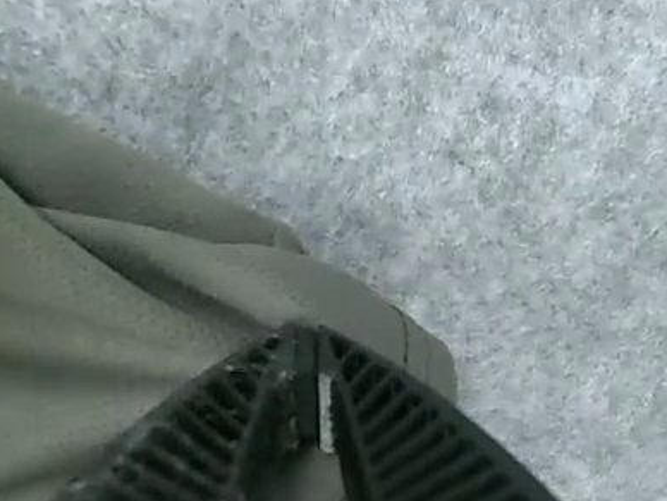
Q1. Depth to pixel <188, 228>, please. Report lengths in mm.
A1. approx. 141 mm

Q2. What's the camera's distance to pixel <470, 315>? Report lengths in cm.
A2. approx. 16.2 cm

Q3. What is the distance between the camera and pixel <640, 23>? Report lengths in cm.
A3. approx. 15.0 cm

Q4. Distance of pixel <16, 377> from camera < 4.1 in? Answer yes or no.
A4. no

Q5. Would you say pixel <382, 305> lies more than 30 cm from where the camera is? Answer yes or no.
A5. no

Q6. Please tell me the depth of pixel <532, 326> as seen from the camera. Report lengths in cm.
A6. approx. 16.4 cm

